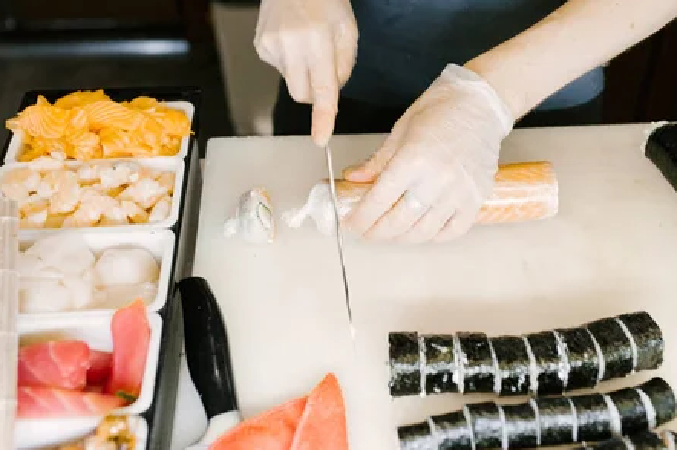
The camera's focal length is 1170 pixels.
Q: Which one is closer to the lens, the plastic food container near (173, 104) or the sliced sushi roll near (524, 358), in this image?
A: The sliced sushi roll.
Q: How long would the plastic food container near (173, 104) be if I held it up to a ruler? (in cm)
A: 14.6 centimeters.
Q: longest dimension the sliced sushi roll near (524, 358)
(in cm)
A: 18.0 centimeters.
